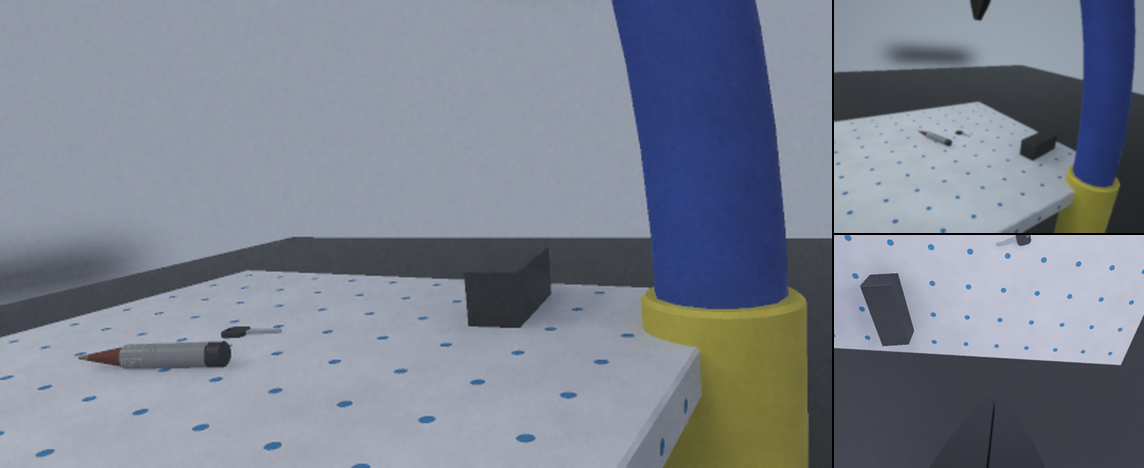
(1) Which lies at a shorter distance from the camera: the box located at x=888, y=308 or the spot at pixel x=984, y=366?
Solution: box located at x=888, y=308
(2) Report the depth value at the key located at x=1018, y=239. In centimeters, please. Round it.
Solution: 35
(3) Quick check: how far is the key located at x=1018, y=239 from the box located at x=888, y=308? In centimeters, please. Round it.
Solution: 19
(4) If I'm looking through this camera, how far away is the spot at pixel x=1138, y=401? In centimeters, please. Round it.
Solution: 155
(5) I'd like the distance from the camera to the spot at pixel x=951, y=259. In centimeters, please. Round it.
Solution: 37
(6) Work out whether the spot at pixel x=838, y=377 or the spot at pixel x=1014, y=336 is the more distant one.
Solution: spot at pixel x=838, y=377
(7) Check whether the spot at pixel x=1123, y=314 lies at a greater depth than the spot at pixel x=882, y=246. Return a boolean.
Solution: true
